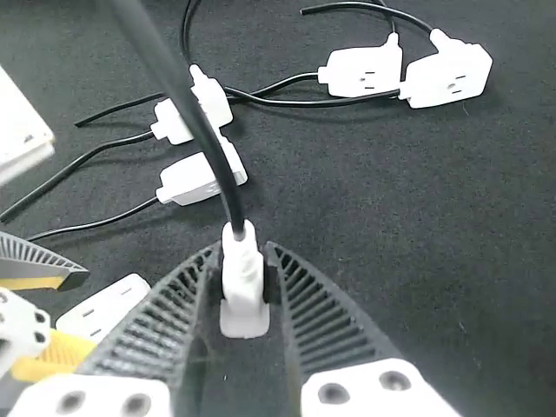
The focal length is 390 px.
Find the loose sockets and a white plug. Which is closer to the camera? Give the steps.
Loose sockets: at (365, 70), depth ~ 26.7 cm
White plug: at (241, 291), depth ~ 11.9 cm
Depths: 11.9 < 26.7
Answer: white plug
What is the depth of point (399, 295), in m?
0.205
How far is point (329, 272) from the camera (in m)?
0.218
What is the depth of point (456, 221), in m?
0.221
